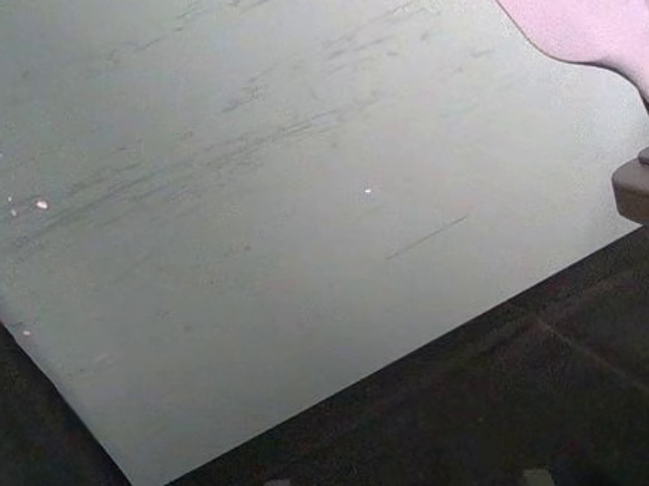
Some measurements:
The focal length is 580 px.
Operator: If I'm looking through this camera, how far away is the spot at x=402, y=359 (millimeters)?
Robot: Somewhere near 438 millimeters.
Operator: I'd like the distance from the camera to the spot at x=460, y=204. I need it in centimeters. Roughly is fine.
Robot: Roughly 74 centimeters.
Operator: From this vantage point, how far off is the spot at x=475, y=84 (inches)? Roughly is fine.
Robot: 28 inches from the camera.
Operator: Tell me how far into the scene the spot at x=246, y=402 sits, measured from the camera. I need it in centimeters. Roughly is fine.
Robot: That's 75 centimeters.
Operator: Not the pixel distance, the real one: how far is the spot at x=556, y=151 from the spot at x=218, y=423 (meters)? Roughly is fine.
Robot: My estimate is 0.57 meters.
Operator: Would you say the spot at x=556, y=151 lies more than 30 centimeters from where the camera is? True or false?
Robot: True.
